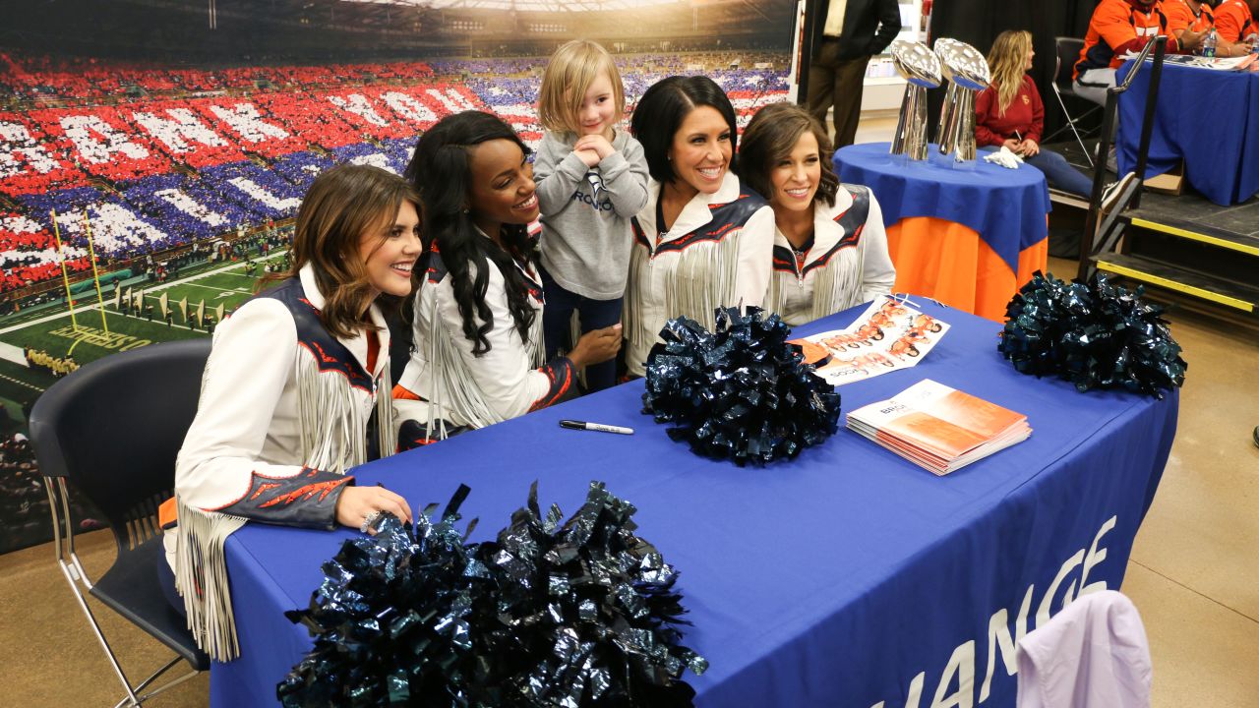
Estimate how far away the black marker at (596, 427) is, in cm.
175.2
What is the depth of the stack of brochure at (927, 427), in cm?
171.4
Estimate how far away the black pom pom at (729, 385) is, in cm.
167.2
